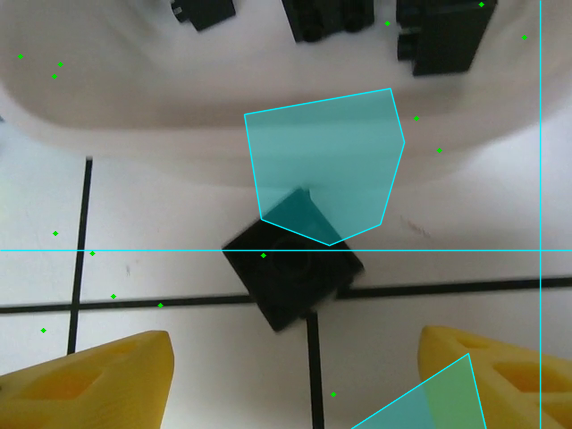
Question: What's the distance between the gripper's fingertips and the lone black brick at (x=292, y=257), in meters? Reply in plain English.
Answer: The distance separating the lone black brick at (x=292, y=257) from the fingertips is 0.026 m.

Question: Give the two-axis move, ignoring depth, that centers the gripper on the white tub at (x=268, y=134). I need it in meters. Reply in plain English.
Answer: Aligning the claw with the white tub at (x=268, y=134) in the gripper's frame takes 0.005 m left and 0.056 m up.

